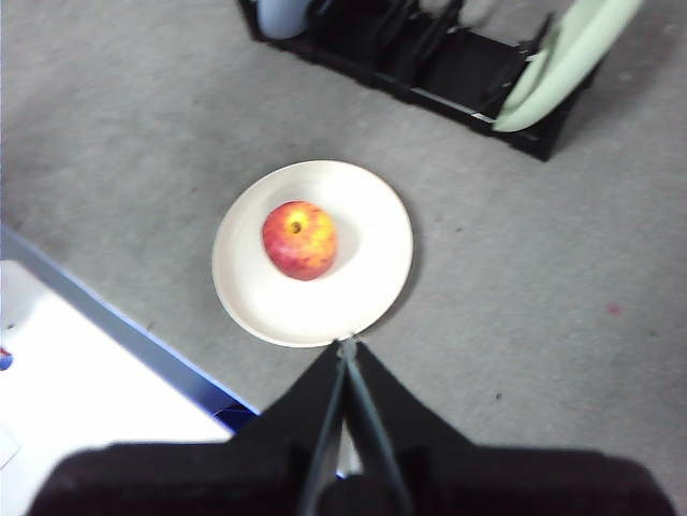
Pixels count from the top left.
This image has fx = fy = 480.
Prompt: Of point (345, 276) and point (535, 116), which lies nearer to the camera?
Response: point (535, 116)

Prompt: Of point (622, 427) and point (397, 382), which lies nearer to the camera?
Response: point (397, 382)

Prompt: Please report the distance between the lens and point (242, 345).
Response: 481 mm

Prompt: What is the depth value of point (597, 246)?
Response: 469 mm

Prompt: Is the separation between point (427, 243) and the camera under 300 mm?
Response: no

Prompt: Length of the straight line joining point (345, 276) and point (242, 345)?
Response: 123 mm

